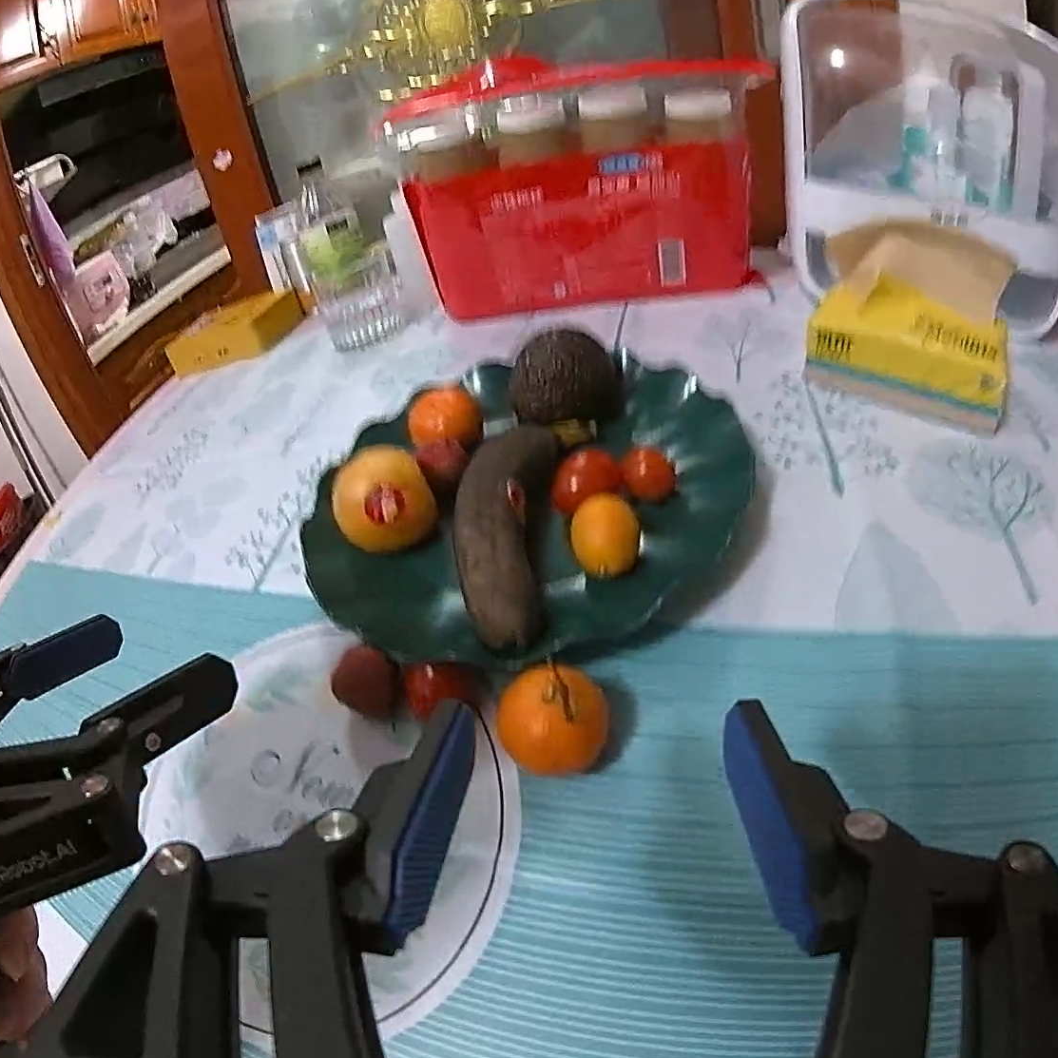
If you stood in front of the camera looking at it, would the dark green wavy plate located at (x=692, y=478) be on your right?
No.
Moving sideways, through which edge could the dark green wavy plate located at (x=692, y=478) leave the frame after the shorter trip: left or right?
Right.
